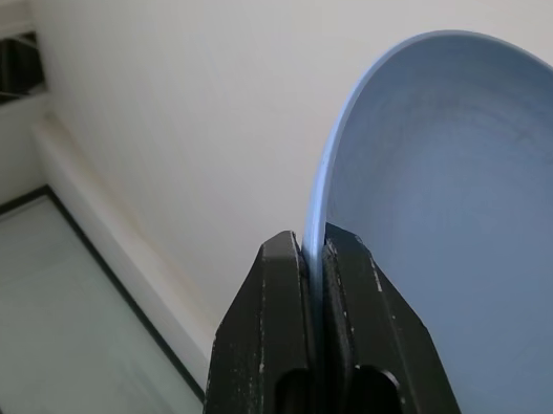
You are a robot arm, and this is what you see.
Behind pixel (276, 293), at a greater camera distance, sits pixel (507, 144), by 9.8 centimeters.
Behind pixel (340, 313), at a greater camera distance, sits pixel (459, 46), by 7.5 centimeters.
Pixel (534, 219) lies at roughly 16.8 centimeters from the camera.
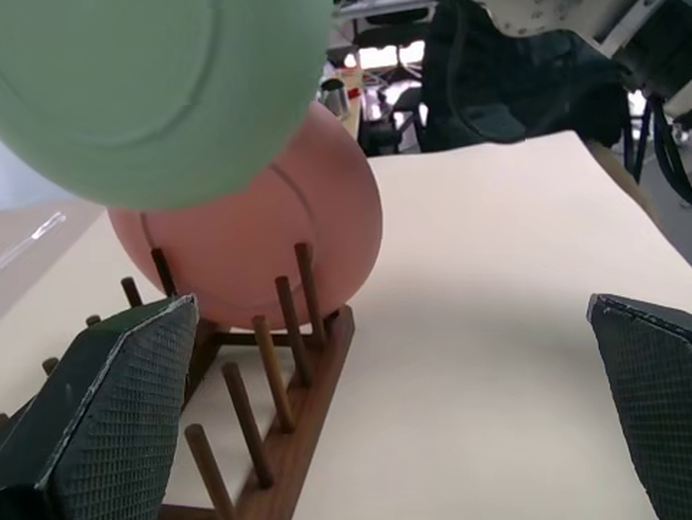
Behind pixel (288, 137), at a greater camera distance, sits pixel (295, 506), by 4.6 centimeters.
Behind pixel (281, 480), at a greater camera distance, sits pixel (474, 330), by 11.0 centimeters.
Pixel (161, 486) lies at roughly 8.1 centimeters from the camera.
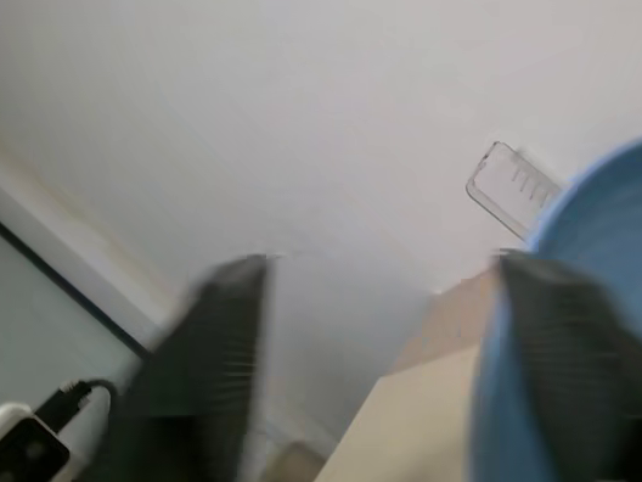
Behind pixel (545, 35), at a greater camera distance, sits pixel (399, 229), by 31.7 centimeters.
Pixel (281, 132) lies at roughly 82.7 centimeters from the camera.
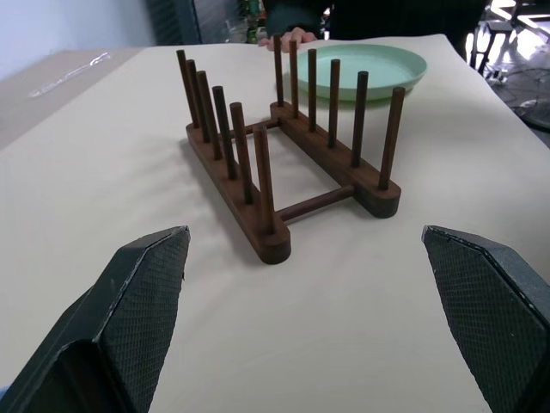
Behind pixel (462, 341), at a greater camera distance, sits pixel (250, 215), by 15.5 centimeters.
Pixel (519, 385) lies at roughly 6.3 centimeters from the camera.
